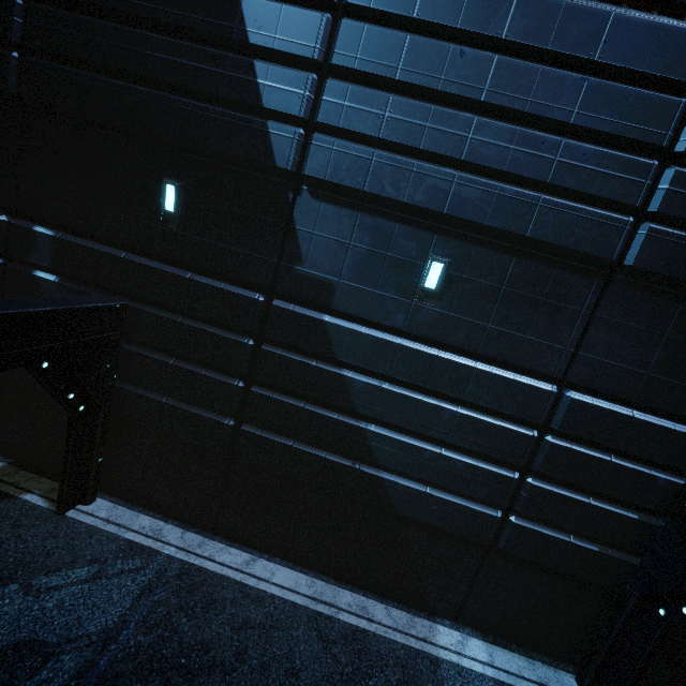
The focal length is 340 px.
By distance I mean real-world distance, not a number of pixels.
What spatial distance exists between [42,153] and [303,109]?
571 centimetres

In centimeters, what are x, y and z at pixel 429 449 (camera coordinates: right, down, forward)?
(176, 217, 698)

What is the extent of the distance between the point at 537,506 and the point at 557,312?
3.88 meters

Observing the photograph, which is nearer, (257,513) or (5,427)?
(257,513)

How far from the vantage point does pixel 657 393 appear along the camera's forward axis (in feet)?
21.1

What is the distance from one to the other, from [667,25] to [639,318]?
4588 millimetres

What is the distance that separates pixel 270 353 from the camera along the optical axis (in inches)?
279

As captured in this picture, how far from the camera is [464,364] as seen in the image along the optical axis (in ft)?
21.6

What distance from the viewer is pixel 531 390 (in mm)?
6512

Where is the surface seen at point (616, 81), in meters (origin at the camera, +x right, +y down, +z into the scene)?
(4.54, -4.33, 5.69)

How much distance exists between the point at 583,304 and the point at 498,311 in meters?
1.48

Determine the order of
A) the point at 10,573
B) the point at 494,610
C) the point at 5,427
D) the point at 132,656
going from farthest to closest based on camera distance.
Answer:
the point at 5,427 → the point at 494,610 → the point at 10,573 → the point at 132,656

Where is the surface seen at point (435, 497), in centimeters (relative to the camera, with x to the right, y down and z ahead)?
(193, 322, 714)

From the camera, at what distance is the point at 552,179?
586 centimetres

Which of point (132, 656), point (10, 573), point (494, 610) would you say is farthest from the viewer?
point (494, 610)

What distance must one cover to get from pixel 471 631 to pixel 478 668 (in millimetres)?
762

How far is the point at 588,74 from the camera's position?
5719 mm

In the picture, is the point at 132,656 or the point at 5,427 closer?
the point at 132,656

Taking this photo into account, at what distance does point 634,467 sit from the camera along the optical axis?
6504 mm

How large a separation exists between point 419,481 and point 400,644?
3.28 metres

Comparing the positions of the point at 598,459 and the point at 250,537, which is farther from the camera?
the point at 250,537

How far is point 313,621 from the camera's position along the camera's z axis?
6988 mm

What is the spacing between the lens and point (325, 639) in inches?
264
